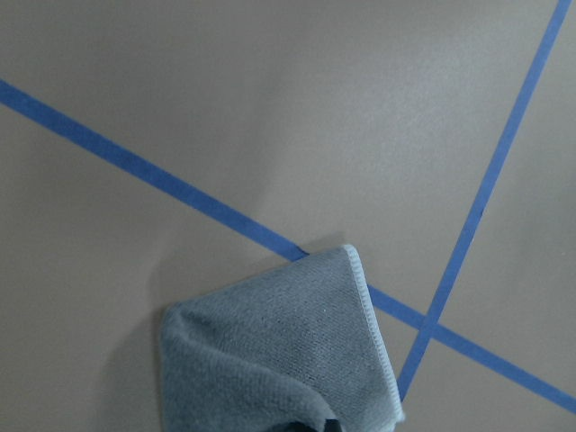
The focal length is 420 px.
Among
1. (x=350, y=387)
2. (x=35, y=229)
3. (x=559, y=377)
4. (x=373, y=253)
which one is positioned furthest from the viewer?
(x=559, y=377)

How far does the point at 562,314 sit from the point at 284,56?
263mm

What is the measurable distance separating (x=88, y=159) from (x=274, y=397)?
149 mm

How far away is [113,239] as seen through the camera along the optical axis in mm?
217

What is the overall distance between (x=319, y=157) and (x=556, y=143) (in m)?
0.181

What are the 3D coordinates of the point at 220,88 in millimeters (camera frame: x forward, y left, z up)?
(233, 37, 72)

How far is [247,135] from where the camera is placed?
9.31 inches

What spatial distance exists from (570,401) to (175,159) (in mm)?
319

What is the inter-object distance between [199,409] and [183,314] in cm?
5.6

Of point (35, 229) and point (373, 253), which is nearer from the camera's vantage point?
point (35, 229)

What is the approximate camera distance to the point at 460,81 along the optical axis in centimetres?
27.6

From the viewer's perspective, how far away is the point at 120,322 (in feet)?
0.711

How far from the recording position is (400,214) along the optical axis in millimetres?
263

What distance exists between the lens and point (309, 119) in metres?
0.247

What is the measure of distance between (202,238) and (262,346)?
6.6cm

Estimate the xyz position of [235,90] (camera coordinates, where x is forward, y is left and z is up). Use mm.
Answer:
(235, 30, 72)

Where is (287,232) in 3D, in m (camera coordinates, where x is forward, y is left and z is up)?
(0.242, 0.000, -0.009)

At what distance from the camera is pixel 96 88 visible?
0.215 metres

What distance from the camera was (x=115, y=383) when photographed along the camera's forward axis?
216 mm

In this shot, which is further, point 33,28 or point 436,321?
point 436,321

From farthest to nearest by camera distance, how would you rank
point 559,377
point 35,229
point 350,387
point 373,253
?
point 559,377 → point 373,253 → point 350,387 → point 35,229

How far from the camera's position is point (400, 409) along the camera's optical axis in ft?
0.828

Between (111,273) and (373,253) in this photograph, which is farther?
(373,253)
